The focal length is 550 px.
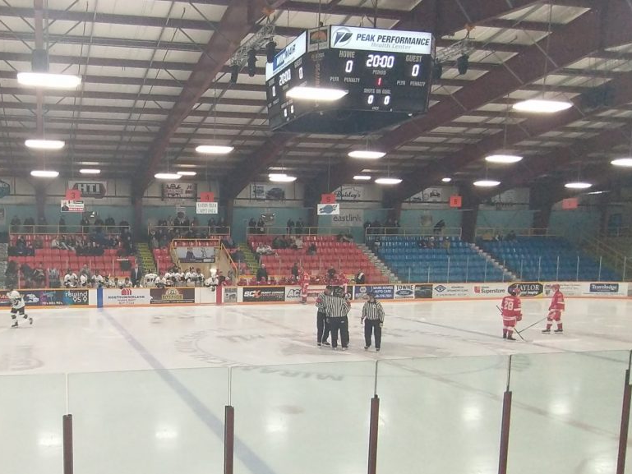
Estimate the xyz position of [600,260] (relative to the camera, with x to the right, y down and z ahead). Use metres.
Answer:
(15.44, 1.29, 30.21)

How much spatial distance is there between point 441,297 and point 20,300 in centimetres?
1759

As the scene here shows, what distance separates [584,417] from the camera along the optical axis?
5887 mm

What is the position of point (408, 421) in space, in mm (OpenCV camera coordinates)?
(880, 1764, 5291)

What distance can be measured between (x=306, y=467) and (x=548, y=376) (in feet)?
8.84

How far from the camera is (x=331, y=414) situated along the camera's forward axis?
5137 millimetres

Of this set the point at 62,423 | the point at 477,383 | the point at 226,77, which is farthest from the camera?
the point at 226,77

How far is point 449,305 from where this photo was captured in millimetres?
23111

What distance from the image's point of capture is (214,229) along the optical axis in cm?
2968

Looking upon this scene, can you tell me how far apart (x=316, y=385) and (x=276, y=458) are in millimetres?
744

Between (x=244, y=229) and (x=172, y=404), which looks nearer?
(x=172, y=404)

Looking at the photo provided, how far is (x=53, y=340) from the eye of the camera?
13225mm

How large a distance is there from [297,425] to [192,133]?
65.0 ft

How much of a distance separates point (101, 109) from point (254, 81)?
5944 millimetres

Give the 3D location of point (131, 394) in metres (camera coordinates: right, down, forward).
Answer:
(-1.55, 1.33, 4.60)

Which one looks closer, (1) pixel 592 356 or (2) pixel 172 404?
(2) pixel 172 404

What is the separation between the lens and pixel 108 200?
99.3ft

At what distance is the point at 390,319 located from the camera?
18.0 meters

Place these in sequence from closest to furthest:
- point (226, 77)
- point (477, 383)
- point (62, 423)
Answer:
point (62, 423), point (477, 383), point (226, 77)

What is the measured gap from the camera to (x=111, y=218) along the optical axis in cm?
2922

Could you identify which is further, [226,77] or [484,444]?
[226,77]

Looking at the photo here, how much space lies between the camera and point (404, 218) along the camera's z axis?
35.4m

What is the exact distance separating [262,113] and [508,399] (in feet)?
57.7
